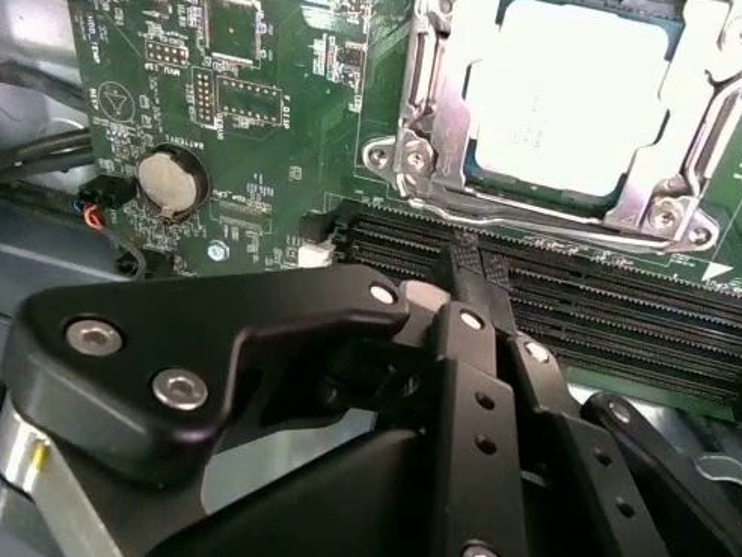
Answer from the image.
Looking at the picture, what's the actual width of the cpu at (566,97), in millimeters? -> Probably around 48 mm.
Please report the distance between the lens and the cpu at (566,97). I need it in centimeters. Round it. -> It's 15 cm away.
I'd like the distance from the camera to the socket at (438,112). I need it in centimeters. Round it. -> Estimated at 16 cm.
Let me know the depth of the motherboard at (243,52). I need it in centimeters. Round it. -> 17 cm from the camera.
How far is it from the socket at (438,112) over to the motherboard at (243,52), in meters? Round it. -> About 0.06 m, straight-line.
